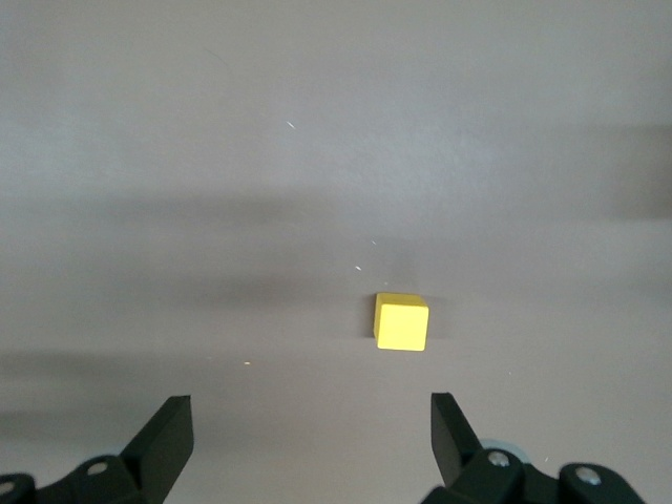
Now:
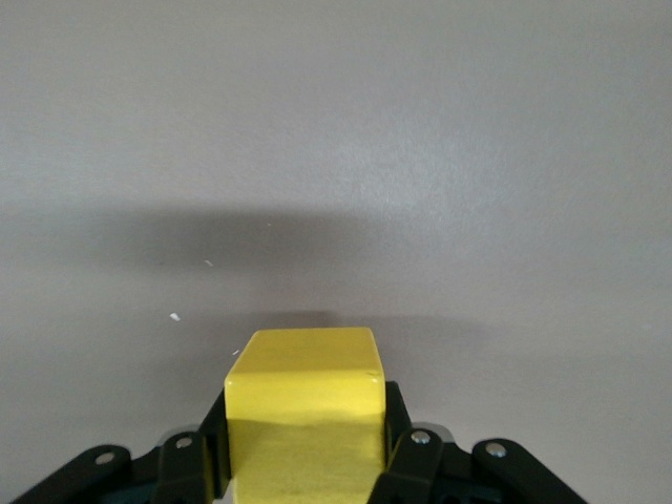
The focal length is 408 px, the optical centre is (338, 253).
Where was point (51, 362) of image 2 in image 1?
[304, 291]
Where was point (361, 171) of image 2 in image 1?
[446, 197]
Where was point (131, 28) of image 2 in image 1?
[342, 139]
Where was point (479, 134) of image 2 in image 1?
[499, 178]
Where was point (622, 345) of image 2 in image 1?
[567, 272]
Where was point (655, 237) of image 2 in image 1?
[582, 221]
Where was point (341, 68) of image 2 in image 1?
[437, 152]
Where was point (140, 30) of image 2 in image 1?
[346, 139]
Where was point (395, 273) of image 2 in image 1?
[461, 243]
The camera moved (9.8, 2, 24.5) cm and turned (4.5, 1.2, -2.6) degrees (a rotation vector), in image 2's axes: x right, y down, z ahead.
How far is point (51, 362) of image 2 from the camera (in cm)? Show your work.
In image 1: (304, 291)
Lens distortion: small
With the camera's turn undone = (304, 291) rotated by (-4.5, -1.2, 2.6) degrees = (293, 322)
Parallax in x = 293 - 51 = 242 px
Pixels from centre = 293 - 338 = -45 px
Depth = (focal length × move right - pixels from centre × move ahead) / parallax = (408 × 9.8 - (-45) × 24.5) / 242 = (3998.4 - (-1102.5)) / 242 = 5100.9 / 242 = 21.1 cm
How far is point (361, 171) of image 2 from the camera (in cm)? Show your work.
In image 1: (446, 197)
Lens distortion: small
With the camera's turn undone = (446, 197) rotated by (-4.5, -1.2, 2.6) degrees = (438, 234)
Parallax in x = 438 - 361 = 77 px
Pixels from centre = 438 - 338 = 100 px
Depth = (focal length × move right - pixels from centre × move ahead) / parallax = (408 × 9.8 - 100 × 24.5) / 77 = (3998.4 - 2450) / 77 = 1548.4 / 77 = 20.1 cm
